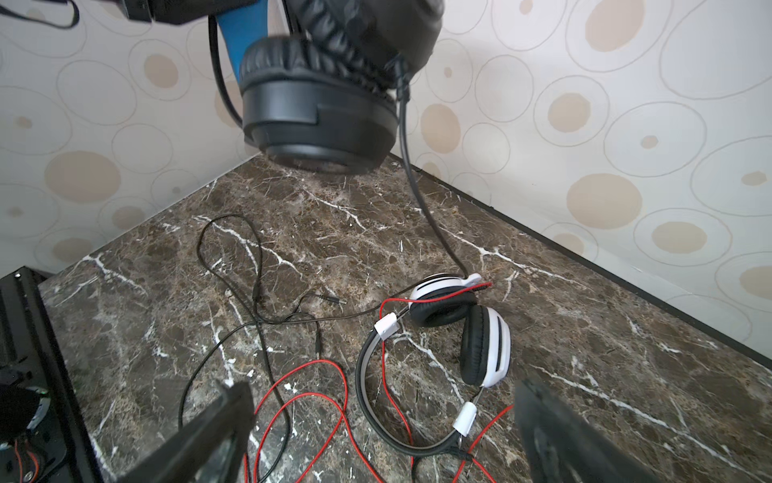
To center on the black headset @ [320, 106], the arm must translate left.
The picture puts the black headset @ [320, 106] at a depth of 14.9 centimetres.
For the arm to point straight at the black headset @ [320, 106], its up/down shift in the gripper's own frame is 8.1 centimetres up.
